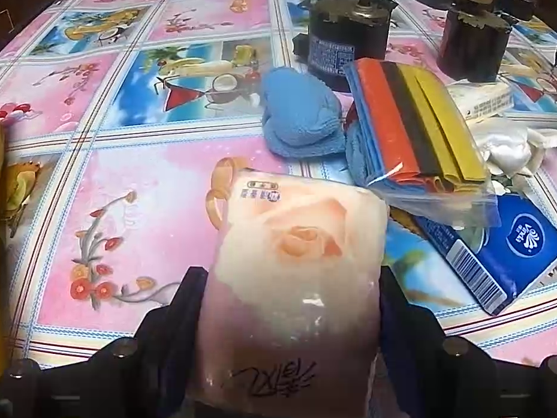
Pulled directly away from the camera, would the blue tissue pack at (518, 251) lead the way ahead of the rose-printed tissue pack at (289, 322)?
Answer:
Yes.
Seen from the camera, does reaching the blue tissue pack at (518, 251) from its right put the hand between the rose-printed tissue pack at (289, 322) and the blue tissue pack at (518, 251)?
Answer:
No.
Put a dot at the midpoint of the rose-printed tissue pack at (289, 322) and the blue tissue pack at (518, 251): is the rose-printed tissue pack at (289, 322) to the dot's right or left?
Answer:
Left.
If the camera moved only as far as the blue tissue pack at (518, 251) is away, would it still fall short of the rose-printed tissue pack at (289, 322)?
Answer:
No.
